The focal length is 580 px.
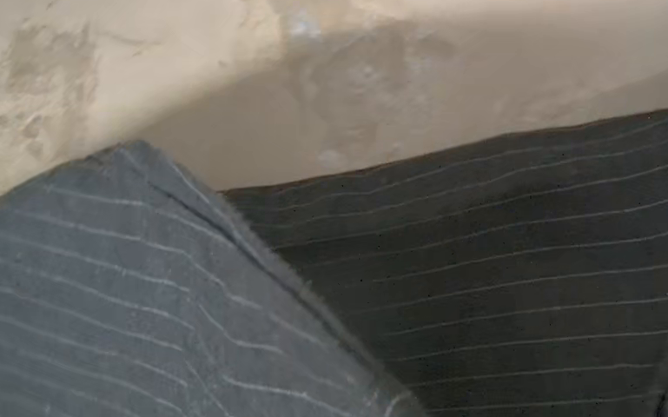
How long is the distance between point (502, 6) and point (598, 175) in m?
0.104

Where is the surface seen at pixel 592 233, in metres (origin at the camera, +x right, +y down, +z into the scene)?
(0.105, 0.009, 0.221)

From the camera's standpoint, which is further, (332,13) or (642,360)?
(332,13)

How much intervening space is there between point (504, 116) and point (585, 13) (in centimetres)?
6.0

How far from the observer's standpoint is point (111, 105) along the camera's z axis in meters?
0.402

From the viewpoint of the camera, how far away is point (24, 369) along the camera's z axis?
11.09 inches

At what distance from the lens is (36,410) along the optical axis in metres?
0.281

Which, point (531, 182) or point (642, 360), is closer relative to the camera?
point (642, 360)

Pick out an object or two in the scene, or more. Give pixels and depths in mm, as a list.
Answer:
- shirt (134,373): 245 mm

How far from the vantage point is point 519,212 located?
0.796ft

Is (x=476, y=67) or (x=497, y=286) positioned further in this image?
(x=476, y=67)

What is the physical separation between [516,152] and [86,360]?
0.189 metres

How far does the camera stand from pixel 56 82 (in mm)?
428

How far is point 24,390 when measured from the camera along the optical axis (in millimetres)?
283

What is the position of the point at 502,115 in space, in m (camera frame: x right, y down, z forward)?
(0.082, -0.042, 0.275)

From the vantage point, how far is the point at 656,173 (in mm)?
210

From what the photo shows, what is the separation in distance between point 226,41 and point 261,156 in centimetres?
7.0

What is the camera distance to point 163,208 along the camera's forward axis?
0.224m
